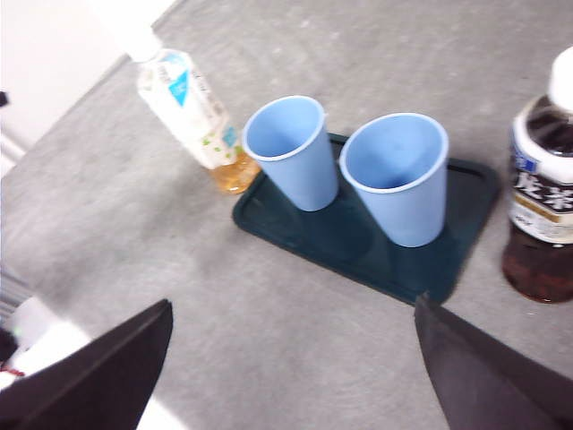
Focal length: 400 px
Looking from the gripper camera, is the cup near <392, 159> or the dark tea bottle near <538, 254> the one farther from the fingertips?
cup
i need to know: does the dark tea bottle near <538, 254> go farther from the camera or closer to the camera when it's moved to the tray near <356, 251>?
farther
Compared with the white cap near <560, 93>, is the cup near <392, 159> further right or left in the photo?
left
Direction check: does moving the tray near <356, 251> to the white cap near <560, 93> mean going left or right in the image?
right
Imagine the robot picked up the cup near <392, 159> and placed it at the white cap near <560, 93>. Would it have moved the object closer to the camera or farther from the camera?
closer
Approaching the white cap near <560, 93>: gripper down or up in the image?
up
